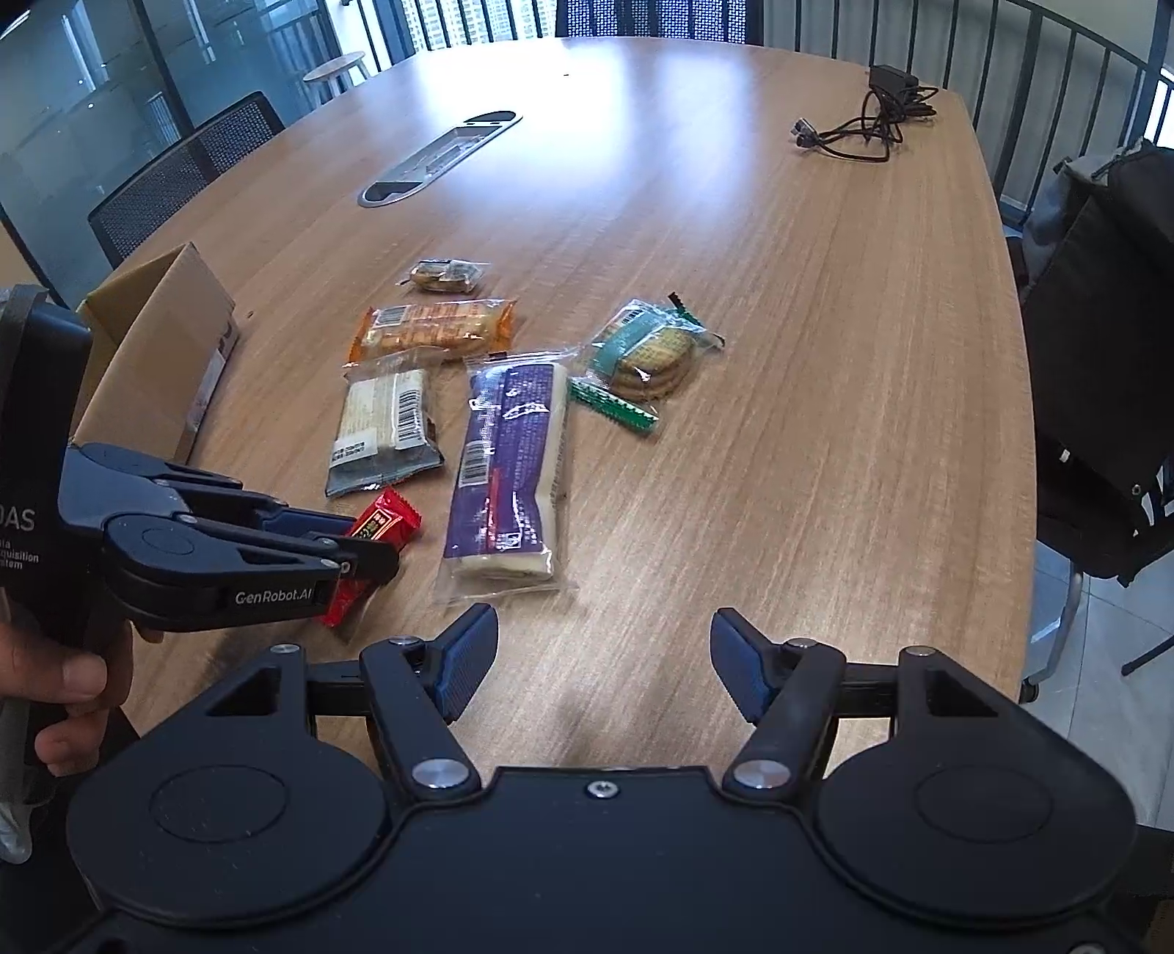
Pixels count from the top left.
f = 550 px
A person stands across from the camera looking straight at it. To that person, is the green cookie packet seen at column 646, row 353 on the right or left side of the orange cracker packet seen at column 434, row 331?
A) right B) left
B) left
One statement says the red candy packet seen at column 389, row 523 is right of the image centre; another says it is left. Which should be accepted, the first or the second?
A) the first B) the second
B) the second
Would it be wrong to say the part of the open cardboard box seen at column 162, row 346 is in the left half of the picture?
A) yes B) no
B) no
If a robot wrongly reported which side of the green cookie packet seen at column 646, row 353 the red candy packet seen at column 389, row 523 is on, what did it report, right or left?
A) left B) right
B) right
